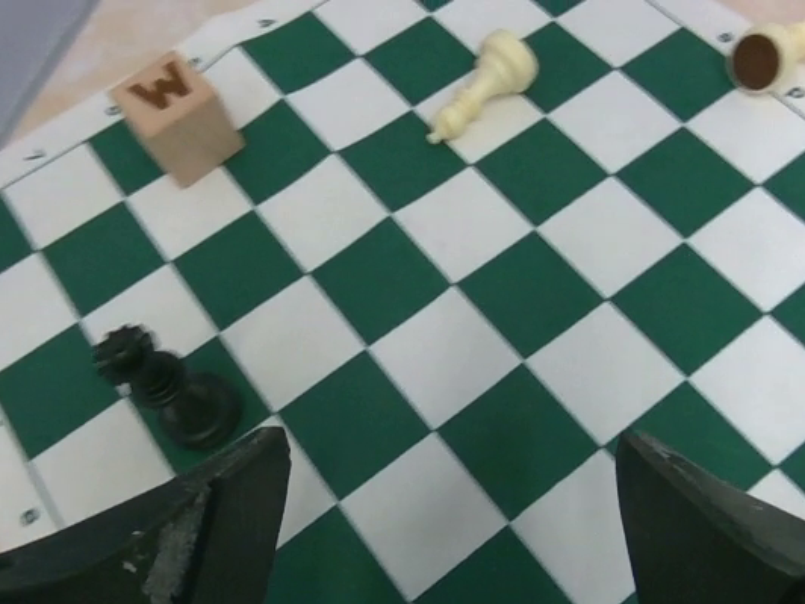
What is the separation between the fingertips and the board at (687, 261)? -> 126mm
